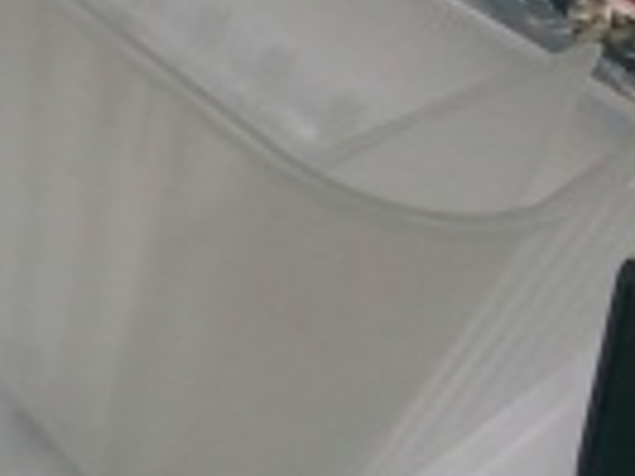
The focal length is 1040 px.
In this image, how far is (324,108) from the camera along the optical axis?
0.925 ft

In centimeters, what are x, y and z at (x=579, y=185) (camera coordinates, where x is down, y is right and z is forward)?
(-0.6, 2.9, 13.2)

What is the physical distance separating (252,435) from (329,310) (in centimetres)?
2.9

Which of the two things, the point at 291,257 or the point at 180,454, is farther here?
the point at 180,454

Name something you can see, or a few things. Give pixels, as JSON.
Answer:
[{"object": "clear tub", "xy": [156, 218]}]

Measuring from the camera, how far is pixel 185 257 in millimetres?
137

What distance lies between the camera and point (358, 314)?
0.131 meters

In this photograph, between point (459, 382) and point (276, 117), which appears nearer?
point (459, 382)

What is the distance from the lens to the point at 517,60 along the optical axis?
250mm

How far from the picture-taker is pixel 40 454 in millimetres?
189

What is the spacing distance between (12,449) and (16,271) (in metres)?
0.039

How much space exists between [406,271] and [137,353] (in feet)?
0.162

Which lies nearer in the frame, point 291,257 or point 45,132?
point 291,257

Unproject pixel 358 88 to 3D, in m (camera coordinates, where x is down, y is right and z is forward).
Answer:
(-0.037, 0.009, 0.274)

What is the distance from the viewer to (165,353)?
5.90 inches

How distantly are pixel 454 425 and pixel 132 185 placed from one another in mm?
87

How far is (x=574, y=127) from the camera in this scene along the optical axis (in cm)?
23.9

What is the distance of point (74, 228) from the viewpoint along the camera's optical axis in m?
0.153
